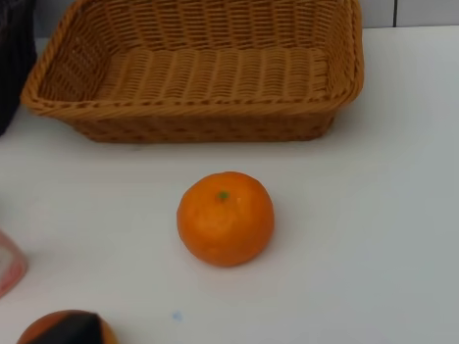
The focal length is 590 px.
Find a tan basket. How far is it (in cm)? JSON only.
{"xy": [251, 64], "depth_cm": 63.1}
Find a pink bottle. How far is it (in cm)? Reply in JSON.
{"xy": [11, 266], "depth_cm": 45.7}
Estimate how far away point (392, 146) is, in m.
0.543
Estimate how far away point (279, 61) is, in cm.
63.1
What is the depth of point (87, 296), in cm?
44.9
